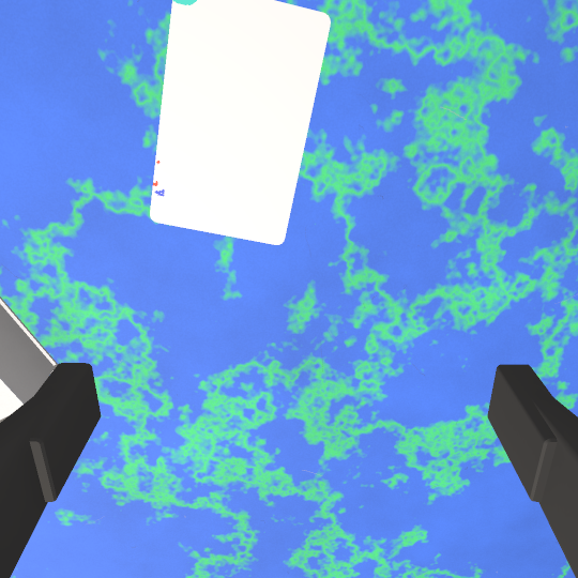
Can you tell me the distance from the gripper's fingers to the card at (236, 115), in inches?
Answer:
4.2in
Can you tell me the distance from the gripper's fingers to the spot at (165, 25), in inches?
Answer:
5.2in
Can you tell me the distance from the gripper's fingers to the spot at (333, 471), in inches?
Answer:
5.6in
